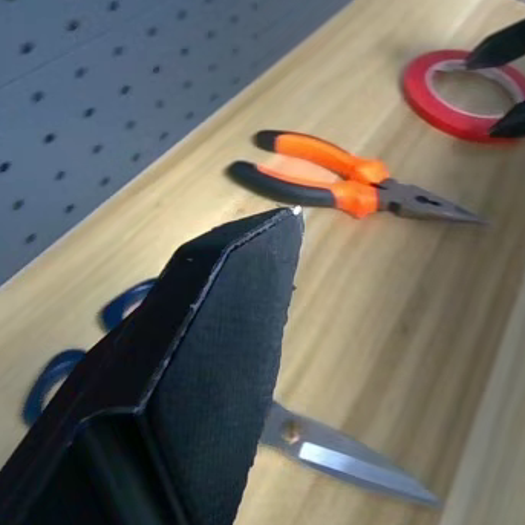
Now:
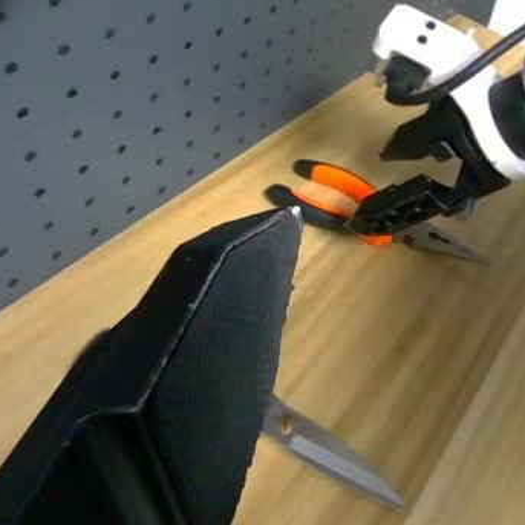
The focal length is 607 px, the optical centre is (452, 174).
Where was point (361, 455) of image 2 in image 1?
[381, 452]
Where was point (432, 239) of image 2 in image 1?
[420, 203]
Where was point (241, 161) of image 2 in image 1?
[192, 139]
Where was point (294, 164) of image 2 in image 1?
[254, 136]
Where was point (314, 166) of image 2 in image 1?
[277, 136]
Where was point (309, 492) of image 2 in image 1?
[330, 503]
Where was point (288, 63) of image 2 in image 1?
[233, 22]
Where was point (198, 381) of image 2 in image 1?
on the gripper
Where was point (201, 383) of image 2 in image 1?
on the gripper
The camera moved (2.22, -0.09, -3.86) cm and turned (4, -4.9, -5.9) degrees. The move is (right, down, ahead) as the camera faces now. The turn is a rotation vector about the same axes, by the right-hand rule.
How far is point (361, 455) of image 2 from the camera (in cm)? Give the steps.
In image 1: (381, 452)
Lens distortion: small
Without the rotation = (381, 452) rotated by (-4, 4.9, 5.9) degrees = (401, 496)
Shift in y = 496 - 455 = 41 px
Pixels from centre = 496 - 174 = 322 px
Depth = (focal length * move down - pixels from centre * move ahead) / shift = (607 * (-0.09) - 322 * (-3.86)) / 41 = (-54.63 - (-1242.92)) / 41 = 1188.29 / 41 = 29.0 cm
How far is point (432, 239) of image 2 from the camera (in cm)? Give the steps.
In image 1: (420, 203)
Lens distortion: small
Without the rotation = (420, 203) rotated by (-4, 4.9, 5.9) degrees = (467, 245)
Shift in x = 467 - 432 = 35 px
Pixels from centre = 467 - 452 = 15 px
Depth = (focal length * move right - pixels from centre * move ahead) / shift = (607 * 2.22 - 15 * (-3.86)) / 35 = (1347.54 - (-57.9)) / 35 = 1405.44 / 35 = 40.2 cm
